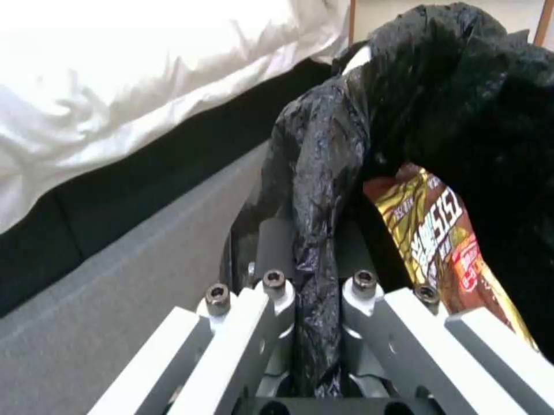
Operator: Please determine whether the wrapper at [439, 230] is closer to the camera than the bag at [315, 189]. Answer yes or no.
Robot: no
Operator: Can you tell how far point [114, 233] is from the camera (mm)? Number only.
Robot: 458
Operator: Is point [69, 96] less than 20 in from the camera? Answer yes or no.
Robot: yes
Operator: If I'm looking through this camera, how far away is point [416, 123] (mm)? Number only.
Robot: 162
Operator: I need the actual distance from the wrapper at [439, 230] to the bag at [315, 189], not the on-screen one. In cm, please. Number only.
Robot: 9.9
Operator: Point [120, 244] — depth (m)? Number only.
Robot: 0.466
